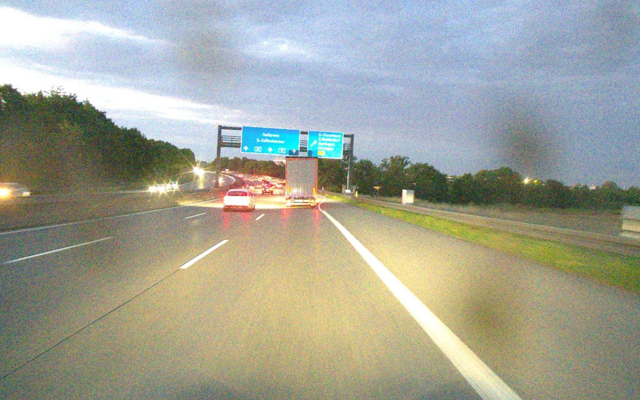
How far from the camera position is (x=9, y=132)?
252ft

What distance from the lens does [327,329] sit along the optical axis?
6.64 metres

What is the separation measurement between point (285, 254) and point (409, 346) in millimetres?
8580

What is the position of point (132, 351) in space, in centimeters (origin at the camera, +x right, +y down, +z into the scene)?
(-177, 136, 568)

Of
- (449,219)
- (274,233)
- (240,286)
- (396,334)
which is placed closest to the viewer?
(396,334)

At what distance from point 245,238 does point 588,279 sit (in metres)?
11.0

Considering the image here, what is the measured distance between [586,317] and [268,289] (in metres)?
4.54

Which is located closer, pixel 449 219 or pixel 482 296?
pixel 482 296

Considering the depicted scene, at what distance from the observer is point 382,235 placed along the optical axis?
20.1m

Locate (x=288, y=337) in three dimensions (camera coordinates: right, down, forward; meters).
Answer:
(-0.33, 1.37, 6.28)

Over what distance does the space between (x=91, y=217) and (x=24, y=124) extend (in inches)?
2289

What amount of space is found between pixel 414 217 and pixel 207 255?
16.3 metres

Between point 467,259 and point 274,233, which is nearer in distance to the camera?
point 467,259

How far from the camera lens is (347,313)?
24.8 feet

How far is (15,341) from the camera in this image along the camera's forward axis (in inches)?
238

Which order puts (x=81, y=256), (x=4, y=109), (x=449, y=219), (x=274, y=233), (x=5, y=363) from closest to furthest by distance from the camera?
(x=5, y=363), (x=81, y=256), (x=274, y=233), (x=449, y=219), (x=4, y=109)

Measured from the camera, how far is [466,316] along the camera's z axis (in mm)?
7373

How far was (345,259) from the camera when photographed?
44.1 feet

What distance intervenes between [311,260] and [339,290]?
3.91m

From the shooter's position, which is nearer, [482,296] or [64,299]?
[64,299]

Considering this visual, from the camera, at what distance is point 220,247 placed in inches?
630

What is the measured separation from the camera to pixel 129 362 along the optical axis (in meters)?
5.37

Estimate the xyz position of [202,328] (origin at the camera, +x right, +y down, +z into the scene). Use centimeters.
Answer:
(-129, 135, 661)
